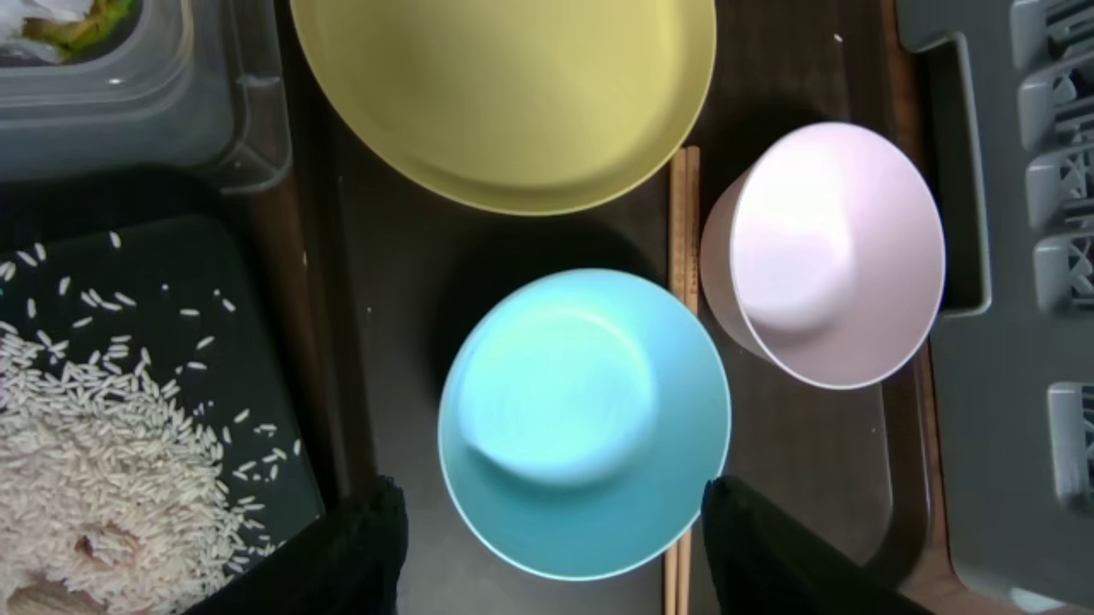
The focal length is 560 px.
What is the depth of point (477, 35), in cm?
24.6
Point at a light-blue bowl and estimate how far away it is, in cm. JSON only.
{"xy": [583, 438], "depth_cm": 25.9}
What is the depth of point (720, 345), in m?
0.28
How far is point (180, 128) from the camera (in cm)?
19.9
